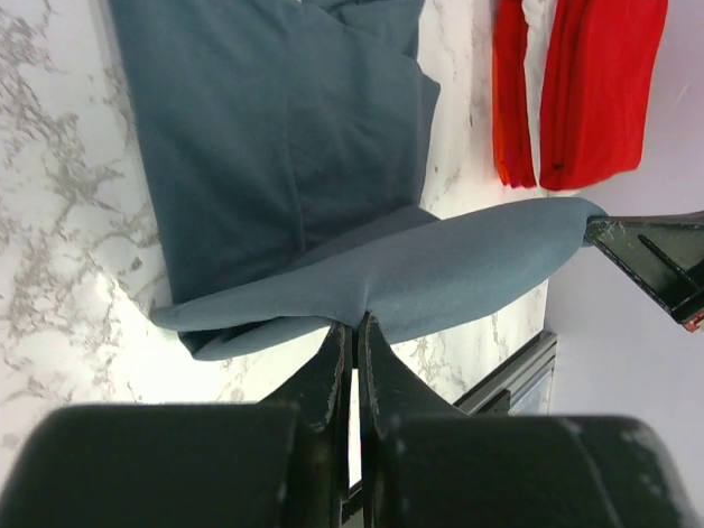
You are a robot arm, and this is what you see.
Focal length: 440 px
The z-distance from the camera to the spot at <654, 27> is 51.2 centimetres.
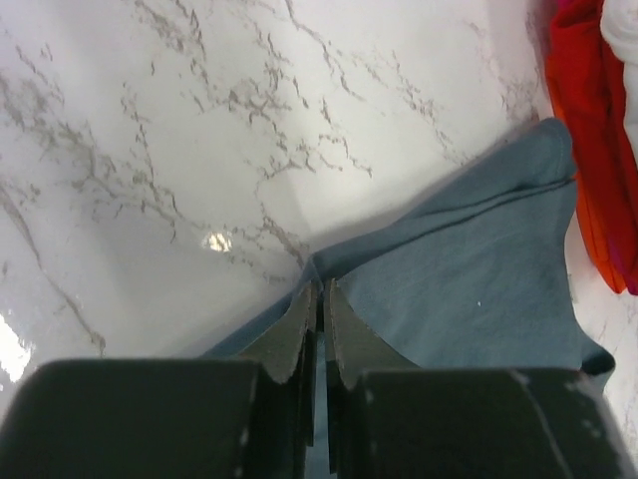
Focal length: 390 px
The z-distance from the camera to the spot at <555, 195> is 22.4 centimetres.
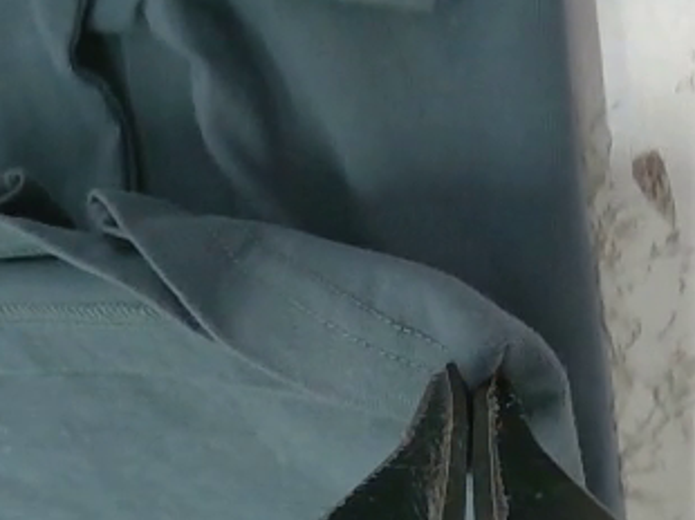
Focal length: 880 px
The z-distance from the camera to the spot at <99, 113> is 23.4 centimetres.
